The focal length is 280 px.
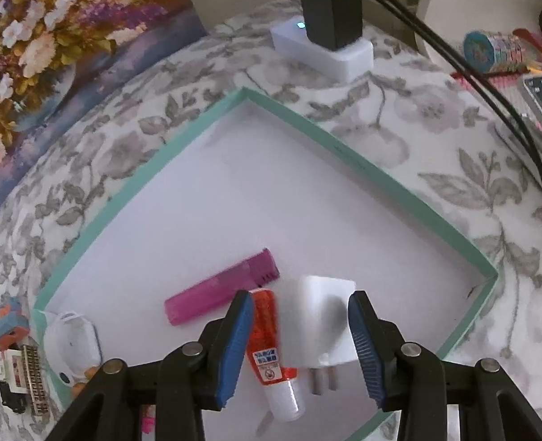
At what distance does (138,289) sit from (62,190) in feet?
0.701

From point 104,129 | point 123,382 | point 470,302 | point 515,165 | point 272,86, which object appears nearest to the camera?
point 123,382

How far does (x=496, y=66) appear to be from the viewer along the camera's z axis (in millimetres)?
195

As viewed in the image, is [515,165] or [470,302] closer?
[470,302]

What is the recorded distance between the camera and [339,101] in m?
0.221

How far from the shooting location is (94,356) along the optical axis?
0.578 ft

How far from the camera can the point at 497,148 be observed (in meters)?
0.166

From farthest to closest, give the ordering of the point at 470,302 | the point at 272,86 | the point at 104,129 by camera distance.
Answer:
1. the point at 104,129
2. the point at 272,86
3. the point at 470,302

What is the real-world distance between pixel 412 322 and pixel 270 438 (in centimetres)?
11.0

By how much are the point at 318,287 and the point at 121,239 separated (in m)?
0.179

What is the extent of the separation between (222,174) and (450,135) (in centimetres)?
18.8

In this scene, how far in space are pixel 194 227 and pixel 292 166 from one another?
0.278 feet

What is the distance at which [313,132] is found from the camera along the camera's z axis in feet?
0.595

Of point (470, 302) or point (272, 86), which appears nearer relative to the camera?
point (470, 302)

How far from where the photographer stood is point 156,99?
11.60 inches

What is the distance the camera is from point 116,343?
0.579 feet

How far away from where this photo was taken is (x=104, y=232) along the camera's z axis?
20.7 centimetres

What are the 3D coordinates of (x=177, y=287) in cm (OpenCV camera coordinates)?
(-6.6, 4.6, 18.2)

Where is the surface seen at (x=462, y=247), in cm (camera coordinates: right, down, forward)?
(10.6, 1.5, 12.6)

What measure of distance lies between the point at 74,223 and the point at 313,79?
29.3 centimetres

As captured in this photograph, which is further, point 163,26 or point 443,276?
point 163,26

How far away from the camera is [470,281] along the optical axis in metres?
0.133

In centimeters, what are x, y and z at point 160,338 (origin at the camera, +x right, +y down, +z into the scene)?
(-8.0, 8.1, 17.0)
